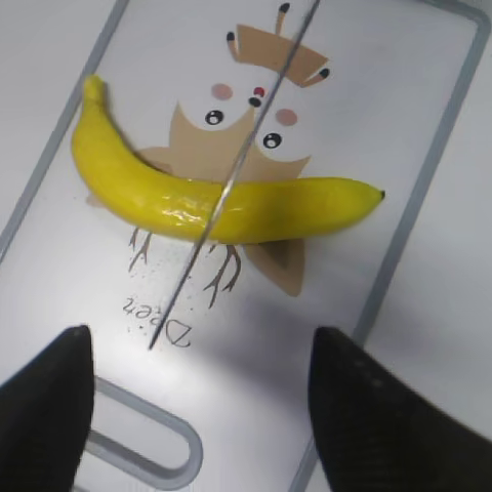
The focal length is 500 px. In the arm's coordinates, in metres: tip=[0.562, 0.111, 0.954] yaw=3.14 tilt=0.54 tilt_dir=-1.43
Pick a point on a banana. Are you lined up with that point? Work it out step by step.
Banana: at (169, 200)
Where the gripper would land: (221, 340)
Offset right in the picture ≈ -0.027 m
Offset up in the picture ≈ 0.075 m
Picture right, in the arm's axes = (cos(yaw), sin(yaw)) = (cos(3.14), sin(3.14)) = (-1.000, 0.002)
Picture up, in the arm's axes = (-sin(yaw), cos(yaw)) = (-0.002, -1.000)
Move = offset right · picture right + offset up · picture up = -0.027 · (-1.000, 0.002) + 0.075 · (-0.002, -1.000) = (0.027, -0.075) m
New position = tip + move = (0.562, 0.111) + (0.027, -0.075) = (0.589, 0.036) m
Distance to move = √(0.027² + (-0.075)²) = 0.080 m
Lined up (within 0.02 m)? 0.080 ≥ 0.02, so no
